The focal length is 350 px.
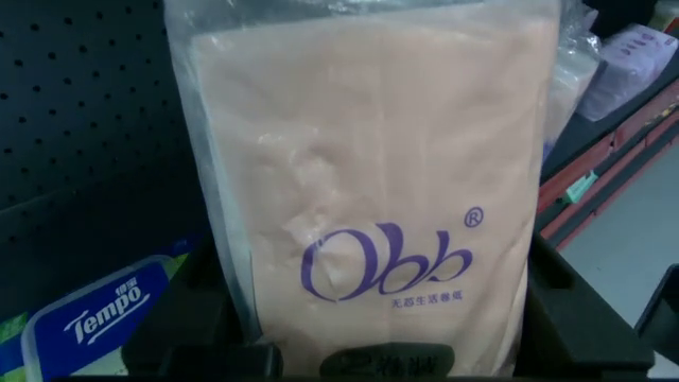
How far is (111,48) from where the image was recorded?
34.5 cm

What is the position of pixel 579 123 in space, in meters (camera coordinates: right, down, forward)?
(0.434, -0.127, 0.614)

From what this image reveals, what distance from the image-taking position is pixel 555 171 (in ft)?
1.684

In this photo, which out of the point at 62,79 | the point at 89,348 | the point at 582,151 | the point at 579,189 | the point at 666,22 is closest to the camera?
the point at 89,348

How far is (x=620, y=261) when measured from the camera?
4.789 feet

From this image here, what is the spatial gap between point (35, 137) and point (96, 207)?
0.102 metres

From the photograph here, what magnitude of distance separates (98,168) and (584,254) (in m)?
1.747

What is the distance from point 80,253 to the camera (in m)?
0.381

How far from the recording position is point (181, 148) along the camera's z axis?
1.450 feet

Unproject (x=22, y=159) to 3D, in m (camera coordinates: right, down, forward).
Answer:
(-0.319, -0.035, 0.349)

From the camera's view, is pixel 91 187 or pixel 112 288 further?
pixel 91 187

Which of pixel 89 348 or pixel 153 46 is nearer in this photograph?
pixel 89 348

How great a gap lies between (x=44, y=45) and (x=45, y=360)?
0.270 meters

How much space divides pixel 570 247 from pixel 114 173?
172.4cm

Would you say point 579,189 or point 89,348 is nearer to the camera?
point 89,348

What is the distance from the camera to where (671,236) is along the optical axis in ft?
5.014

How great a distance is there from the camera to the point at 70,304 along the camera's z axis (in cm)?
27.4

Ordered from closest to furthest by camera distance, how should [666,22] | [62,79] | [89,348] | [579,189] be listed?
[89,348] → [62,79] → [666,22] → [579,189]

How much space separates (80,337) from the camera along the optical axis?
26.1 centimetres

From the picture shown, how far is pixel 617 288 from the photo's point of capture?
138.3 cm

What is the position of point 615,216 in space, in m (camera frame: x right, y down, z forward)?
(1.301, 0.106, 1.598)

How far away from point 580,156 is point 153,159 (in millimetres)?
629

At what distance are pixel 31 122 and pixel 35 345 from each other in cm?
21.3
